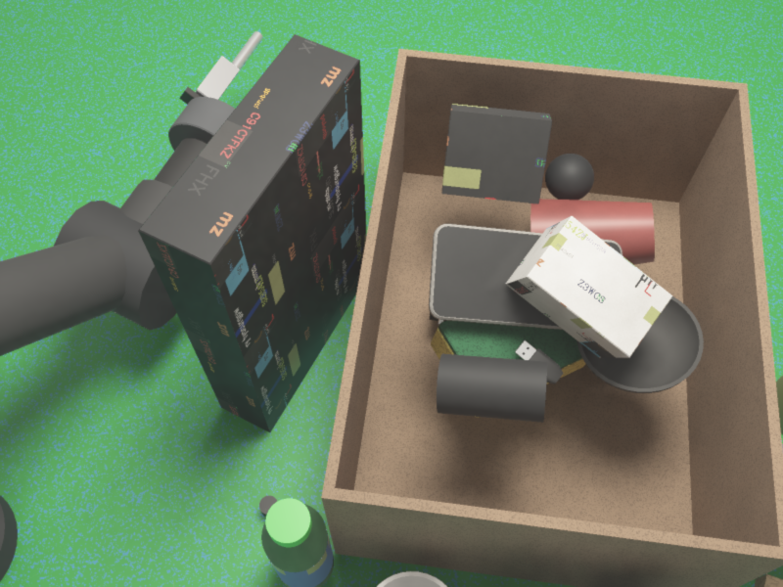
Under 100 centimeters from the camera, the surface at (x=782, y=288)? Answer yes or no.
Yes.
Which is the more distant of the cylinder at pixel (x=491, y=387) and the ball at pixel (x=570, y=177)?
The ball.
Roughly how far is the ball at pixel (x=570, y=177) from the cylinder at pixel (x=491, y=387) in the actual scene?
23.1 centimeters.
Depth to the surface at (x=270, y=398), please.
70.3 centimeters.
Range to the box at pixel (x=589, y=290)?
59.6 centimeters.
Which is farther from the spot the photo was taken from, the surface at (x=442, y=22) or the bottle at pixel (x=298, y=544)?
The surface at (x=442, y=22).
